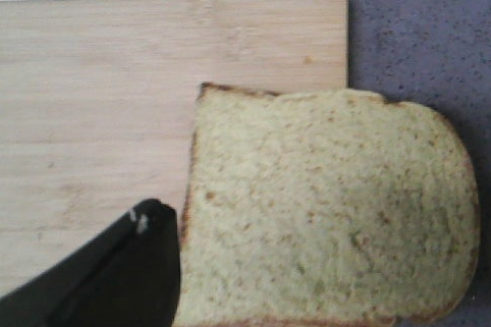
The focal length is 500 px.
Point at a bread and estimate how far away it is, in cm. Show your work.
Pixel: (331, 220)
Edge pixels: (185, 208), (478, 218)
Span in pixels = √((478 - 185)² + (218 - 208)²) = 293 px
Actual span ≈ 14.4 cm
Depth = focal length × actual span / span in pixels = 500 × 14.4 / 293 = 24.6 cm
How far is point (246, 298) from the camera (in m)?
0.244
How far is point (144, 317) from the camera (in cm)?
9.7
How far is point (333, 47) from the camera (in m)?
0.286
